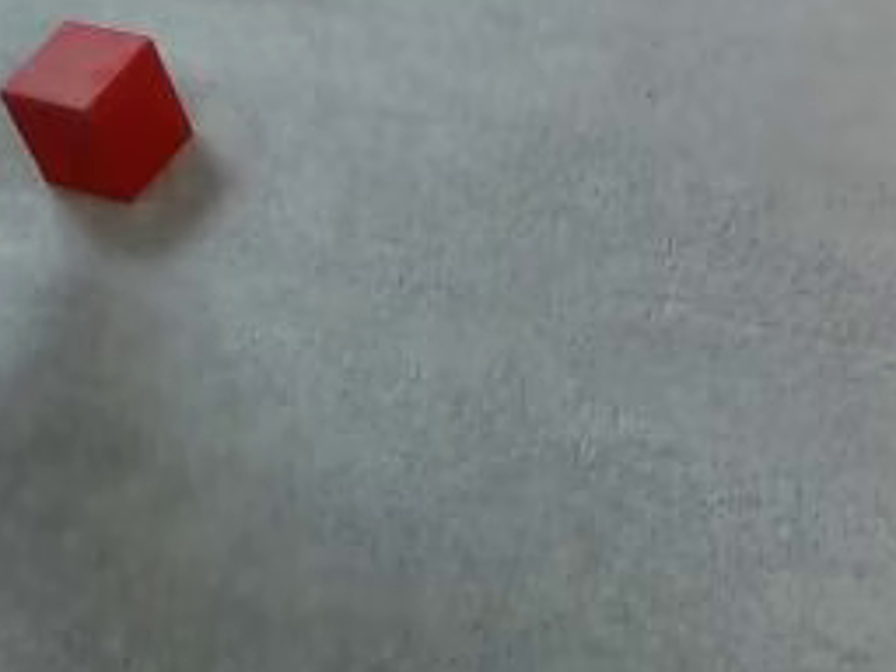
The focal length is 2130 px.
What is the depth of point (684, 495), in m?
0.579
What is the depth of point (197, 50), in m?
0.763
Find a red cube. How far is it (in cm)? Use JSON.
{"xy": [99, 117], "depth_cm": 68.8}
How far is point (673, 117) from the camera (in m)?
0.680
